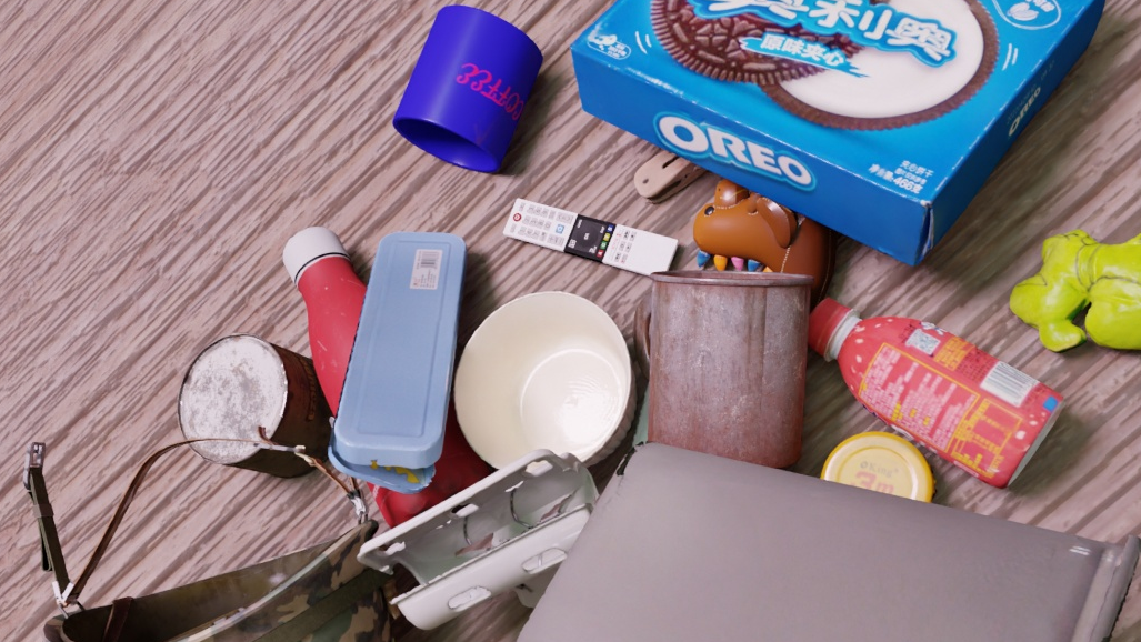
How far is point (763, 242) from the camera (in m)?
0.592
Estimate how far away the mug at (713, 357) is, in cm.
58.7
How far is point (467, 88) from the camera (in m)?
0.680
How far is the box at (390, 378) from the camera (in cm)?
64.3
